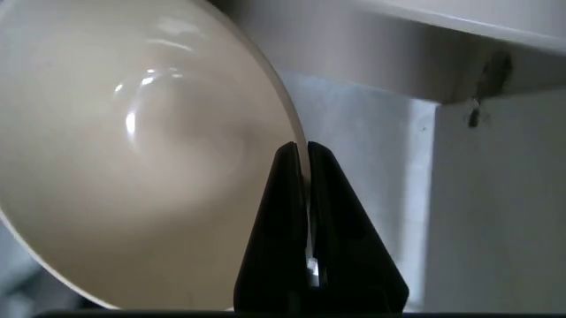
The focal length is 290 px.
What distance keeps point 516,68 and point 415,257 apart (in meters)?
0.44

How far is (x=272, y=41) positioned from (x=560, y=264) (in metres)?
0.50

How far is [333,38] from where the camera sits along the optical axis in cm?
51.0

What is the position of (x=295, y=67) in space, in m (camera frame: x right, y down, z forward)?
(0.026, -0.162, 0.519)

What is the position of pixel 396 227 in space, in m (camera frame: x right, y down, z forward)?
(0.260, 0.158, 0.652)

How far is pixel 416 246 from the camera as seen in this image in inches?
25.68

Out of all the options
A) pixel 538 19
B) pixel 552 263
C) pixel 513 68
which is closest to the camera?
pixel 538 19

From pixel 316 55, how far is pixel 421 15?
30.2 centimetres

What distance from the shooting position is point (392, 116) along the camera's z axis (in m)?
0.63

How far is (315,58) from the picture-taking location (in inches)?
20.29

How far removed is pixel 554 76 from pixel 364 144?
332 millimetres

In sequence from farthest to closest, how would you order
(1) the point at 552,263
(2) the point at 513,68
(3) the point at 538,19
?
(2) the point at 513,68 → (1) the point at 552,263 → (3) the point at 538,19

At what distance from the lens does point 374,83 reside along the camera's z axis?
0.51 meters

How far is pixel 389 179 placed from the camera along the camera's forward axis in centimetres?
64.3

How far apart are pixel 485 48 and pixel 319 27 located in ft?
0.95

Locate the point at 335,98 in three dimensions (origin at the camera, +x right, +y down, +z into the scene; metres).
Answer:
(0.118, -0.129, 0.630)

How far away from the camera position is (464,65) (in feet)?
1.65

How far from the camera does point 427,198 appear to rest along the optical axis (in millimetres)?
641

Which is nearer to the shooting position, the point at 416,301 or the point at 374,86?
the point at 374,86

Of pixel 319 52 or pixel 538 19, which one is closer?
pixel 538 19

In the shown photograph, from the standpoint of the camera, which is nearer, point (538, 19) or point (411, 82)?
point (538, 19)

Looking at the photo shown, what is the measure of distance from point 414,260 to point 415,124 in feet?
1.02

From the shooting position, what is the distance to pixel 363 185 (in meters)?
0.65
